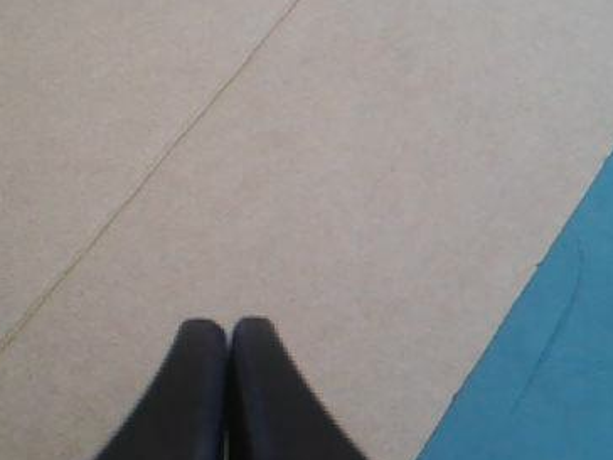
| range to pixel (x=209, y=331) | 11.4 cm. |
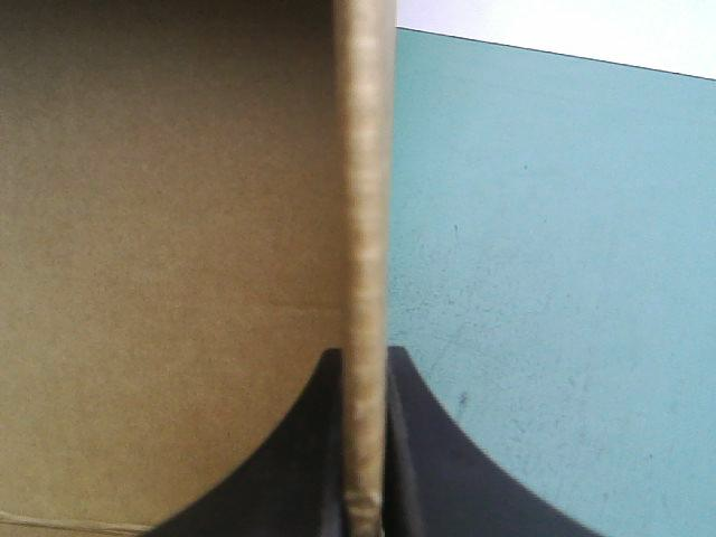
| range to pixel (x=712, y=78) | 53.6 cm. |
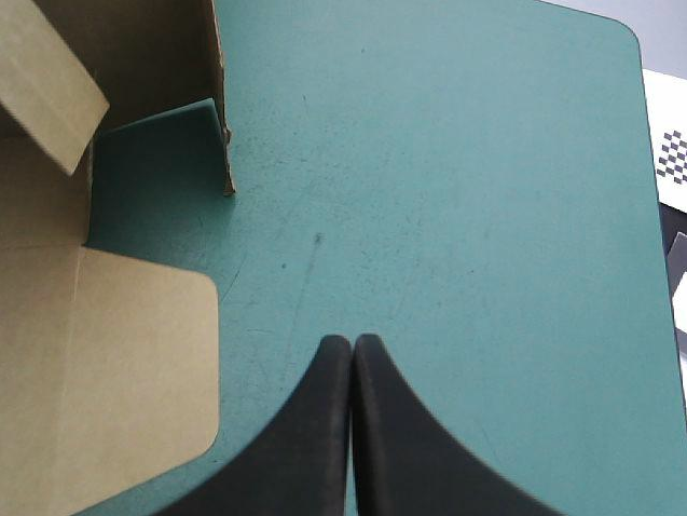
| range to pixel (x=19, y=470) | 32.6 cm. |
